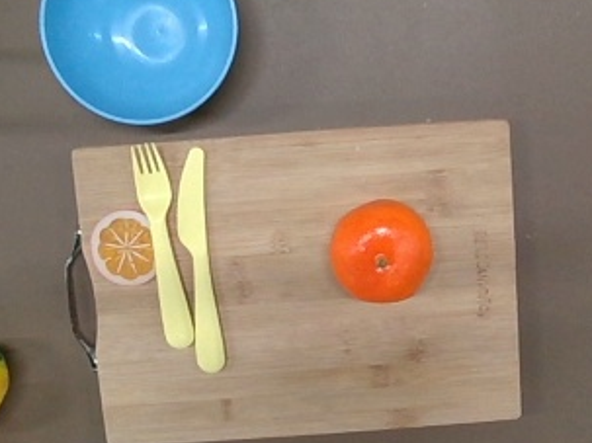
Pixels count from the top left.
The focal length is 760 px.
point (389, 6) depth estimate: 56.0 centimetres.
depth of point (206, 262): 58.5 centimetres.
depth of point (329, 43): 56.9 centimetres.
3D dist point (405, 151) to point (473, 348): 16.3 centimetres.
Distance (point (329, 43), point (389, 6)): 5.3 centimetres.
point (149, 0) / point (206, 262) distance: 19.8 centimetres.
point (405, 151) depth value: 56.2 centimetres.
